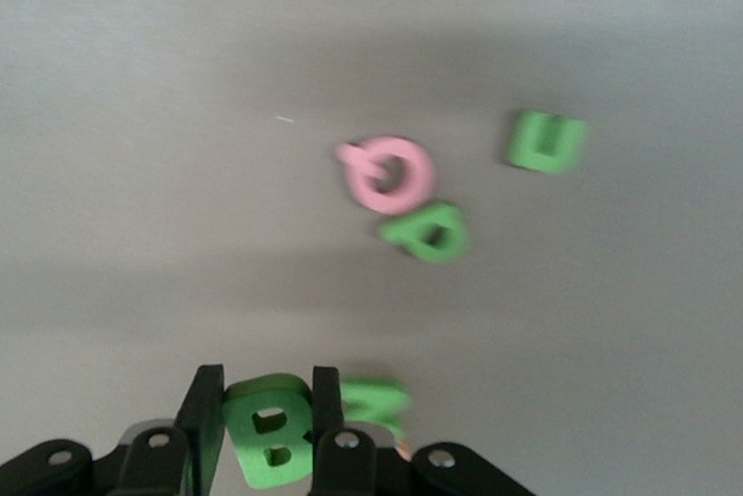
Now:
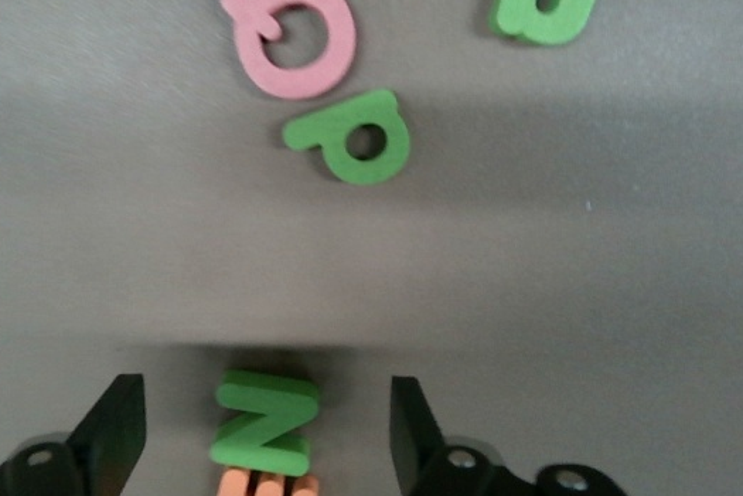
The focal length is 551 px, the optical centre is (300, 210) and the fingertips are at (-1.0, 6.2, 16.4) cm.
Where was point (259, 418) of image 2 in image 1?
[369, 408]
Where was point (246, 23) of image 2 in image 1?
[355, 167]
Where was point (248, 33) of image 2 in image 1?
[356, 173]
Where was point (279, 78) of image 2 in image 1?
[378, 199]
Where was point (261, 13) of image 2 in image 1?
[365, 161]
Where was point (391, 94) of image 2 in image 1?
[451, 208]
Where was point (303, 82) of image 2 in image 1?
[394, 202]
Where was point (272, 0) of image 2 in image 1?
[373, 154]
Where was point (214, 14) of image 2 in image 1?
[331, 159]
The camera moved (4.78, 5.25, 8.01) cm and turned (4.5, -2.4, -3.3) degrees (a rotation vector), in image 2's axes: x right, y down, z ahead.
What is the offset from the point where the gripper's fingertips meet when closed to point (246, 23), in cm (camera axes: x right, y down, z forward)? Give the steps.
Match in image 1: (355, 167)
Lens distortion: small
With the camera's turn undone = (355, 167) rotated by (-4.5, 2.4, 3.3) degrees = (379, 214)
Parallax in y = 214 - 23 = 191 px
Pixels from centre = 214 - 210 = 4 px
Depth = (focal length * move down - pixels from centre * move ahead) / parallax = (551 * 5.25 - 4 * 8.01) / 191 = (2892.75 - 32.04) / 191 = 2860.71 / 191 = 15.0 cm
Right of the camera = (x - centre x) * depth / focal length = (246 - 300) * 15.0 / 551 = -1.5 cm
Down from the camera = (y - centre y) * depth / focal length = (23 - 210) * 15.0 / 551 = -5.1 cm
Offset = (right, down, depth) - fingertips = (-1.5, -5.1, 15.0) - (-1.0, 6.2, 16.4) = (-0.5, -11.3, -1.4) cm
Would the fingertips close on that exact spot? no
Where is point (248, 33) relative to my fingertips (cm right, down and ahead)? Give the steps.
Match in image 1: (356, 173)
Lens distortion: small
With the camera's turn undone = (356, 173) rotated by (-4.5, 2.4, 3.3) degrees = (380, 220)
Parallax in y = 220 - 33 = 187 px
Pixels from centre = 220 - 210 = 10 px
Depth = (focal length * move down - pixels from centre * move ahead) / parallax = (551 * 5.25 - 10 * 8.01) / 187 = (2892.75 - 80.1) / 187 = 2812.65 / 187 = 15.0 cm
Right of the camera = (x - centre x) * depth / focal length = (248 - 300) * 15.0 / 551 = -1.4 cm
Down from the camera = (y - centre y) * depth / focal length = (33 - 210) * 15.0 / 551 = -4.8 cm
Offset = (right, down, depth) - fingertips = (-1.4, -4.8, 15.0) - (-1.0, 6.2, 16.4) = (-0.4, -11.0, -1.4) cm
Would the fingertips close on that exact spot? no
